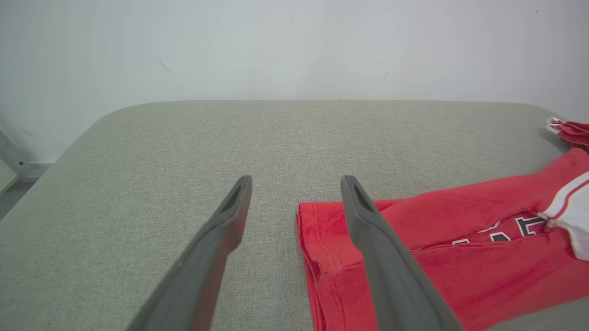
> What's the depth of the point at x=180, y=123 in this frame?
Roughly 14.2 inches from the viewpoint.
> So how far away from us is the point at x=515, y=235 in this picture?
The camera is 8.3 inches from the point at x=515, y=235.
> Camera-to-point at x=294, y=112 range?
Depth: 15.7 inches.
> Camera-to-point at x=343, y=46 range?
About 21.7 inches.
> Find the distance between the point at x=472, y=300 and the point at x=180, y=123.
About 16.2 inches.
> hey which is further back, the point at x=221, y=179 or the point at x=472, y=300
The farther one is the point at x=221, y=179.
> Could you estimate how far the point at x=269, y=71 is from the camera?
The depth is 22.5 inches.
